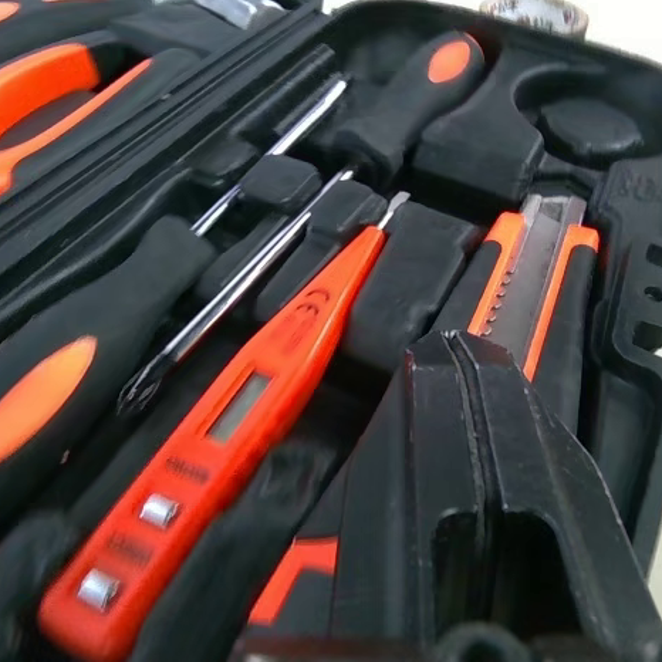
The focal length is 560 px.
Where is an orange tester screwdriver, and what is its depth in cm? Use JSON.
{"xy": [213, 448], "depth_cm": 10.5}
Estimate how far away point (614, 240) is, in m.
0.15
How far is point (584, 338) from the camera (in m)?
0.13
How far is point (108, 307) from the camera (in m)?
0.12
